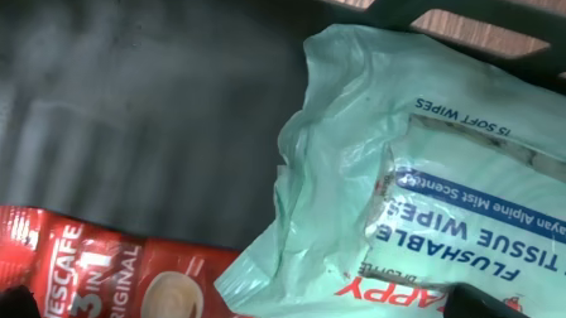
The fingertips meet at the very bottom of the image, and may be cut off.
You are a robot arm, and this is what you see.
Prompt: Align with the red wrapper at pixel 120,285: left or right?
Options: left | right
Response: left

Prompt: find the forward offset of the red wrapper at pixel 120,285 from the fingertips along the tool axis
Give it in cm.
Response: 2.0 cm

